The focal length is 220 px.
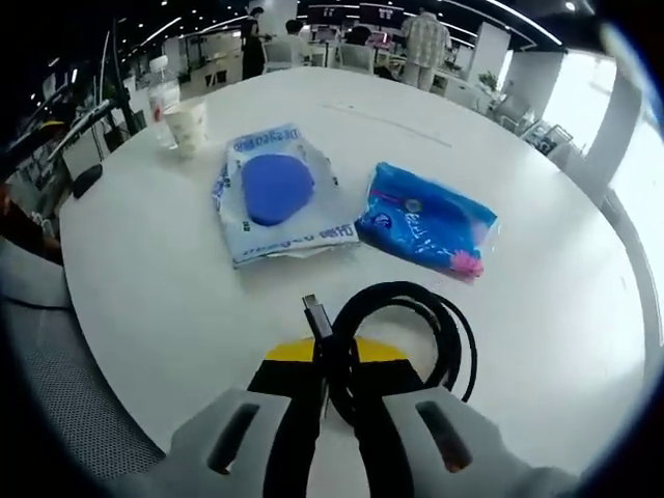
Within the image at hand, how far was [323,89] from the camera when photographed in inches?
20.06

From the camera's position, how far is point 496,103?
1.760 m

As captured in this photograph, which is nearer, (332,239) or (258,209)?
(332,239)

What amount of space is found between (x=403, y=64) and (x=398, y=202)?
267.9 cm

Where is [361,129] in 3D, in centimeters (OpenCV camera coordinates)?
(4.6, -20.3, 34.5)

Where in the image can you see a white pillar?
[633, 104]

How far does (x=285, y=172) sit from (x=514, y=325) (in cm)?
28.8

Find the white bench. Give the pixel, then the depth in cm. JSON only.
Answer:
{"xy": [156, 291], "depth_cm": 14.3}

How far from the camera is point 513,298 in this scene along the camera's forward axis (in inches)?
6.61

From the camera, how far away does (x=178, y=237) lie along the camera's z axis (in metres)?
0.179

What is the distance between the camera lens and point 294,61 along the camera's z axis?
1.985 m

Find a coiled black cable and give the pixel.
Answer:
[410, 332]

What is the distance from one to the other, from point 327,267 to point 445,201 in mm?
126

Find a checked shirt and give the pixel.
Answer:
(427,39)

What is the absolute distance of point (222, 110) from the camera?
39.2cm

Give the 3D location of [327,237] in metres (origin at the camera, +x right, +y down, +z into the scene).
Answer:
(-0.006, -0.006, 0.174)

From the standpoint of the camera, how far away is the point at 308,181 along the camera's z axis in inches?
8.69

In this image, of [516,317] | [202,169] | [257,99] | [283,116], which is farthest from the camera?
[257,99]

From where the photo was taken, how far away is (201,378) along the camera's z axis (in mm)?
111

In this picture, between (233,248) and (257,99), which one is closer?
(233,248)

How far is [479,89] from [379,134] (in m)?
3.089
